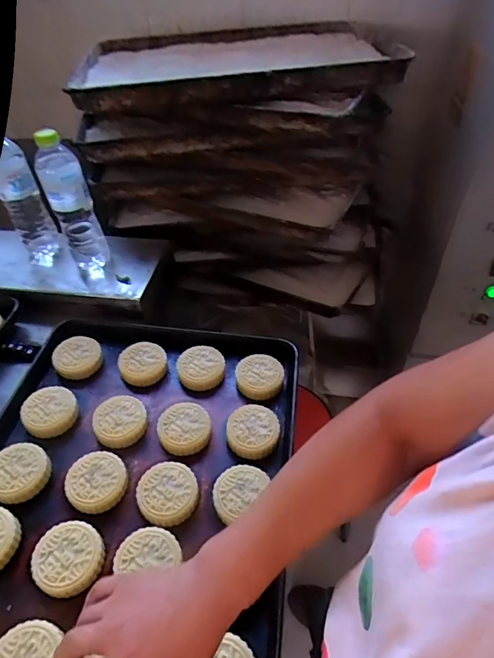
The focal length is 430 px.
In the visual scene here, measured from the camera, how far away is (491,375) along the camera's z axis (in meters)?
0.266

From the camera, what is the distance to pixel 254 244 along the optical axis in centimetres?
92.3

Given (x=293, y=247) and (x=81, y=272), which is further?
(x=293, y=247)

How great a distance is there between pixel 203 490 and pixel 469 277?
2.367 ft

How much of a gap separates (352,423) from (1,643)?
0.397 m

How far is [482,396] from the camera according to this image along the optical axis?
270 mm

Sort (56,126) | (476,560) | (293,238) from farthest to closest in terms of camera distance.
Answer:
(56,126) → (293,238) → (476,560)

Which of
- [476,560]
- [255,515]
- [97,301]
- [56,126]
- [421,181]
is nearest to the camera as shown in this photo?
[476,560]

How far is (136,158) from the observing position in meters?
0.805

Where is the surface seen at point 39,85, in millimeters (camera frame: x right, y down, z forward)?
(-555, -650, 1138)

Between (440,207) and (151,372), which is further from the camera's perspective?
(440,207)

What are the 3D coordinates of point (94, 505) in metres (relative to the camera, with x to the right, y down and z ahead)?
(-0.181, 0.209, 0.505)

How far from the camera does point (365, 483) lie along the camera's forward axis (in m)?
0.347

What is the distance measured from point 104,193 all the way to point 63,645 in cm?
74.0

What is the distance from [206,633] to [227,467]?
22.8 cm

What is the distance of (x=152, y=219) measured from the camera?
0.967 meters

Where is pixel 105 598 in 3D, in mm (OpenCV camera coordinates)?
(-121, 230, 364)

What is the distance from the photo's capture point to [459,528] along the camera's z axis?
21.8 centimetres

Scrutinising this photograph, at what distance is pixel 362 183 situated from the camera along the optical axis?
3.038 ft

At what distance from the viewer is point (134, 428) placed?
574 millimetres

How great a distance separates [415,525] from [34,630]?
15.43 inches

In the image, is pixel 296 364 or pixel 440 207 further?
pixel 440 207

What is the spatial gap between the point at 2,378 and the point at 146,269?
28.9 centimetres
